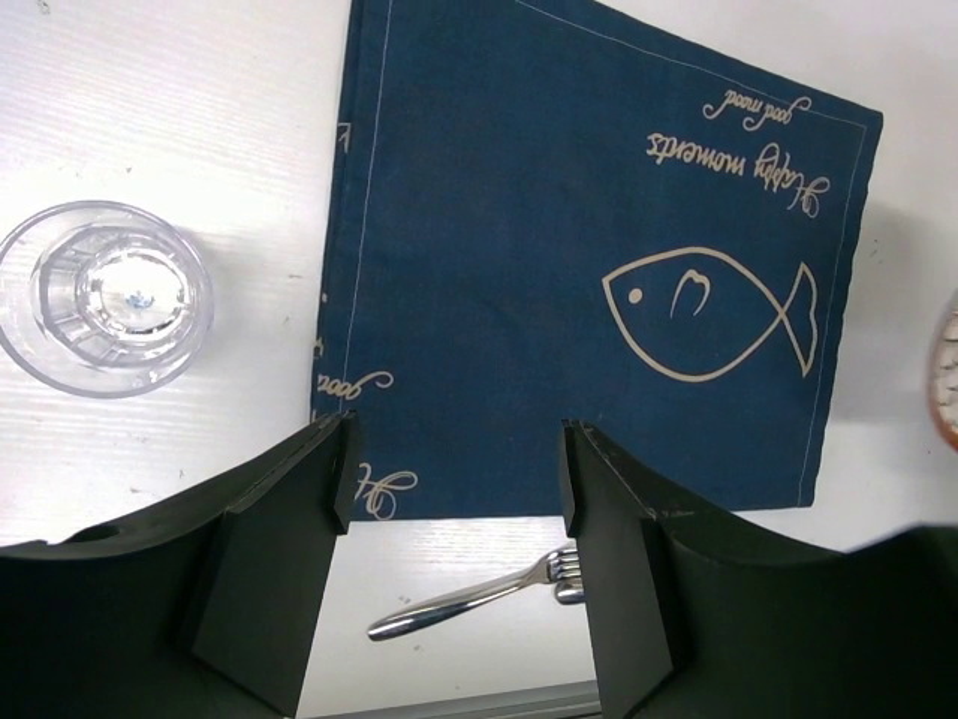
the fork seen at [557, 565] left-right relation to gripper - Right
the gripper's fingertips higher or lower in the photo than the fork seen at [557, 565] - Higher
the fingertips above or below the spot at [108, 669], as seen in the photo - Above
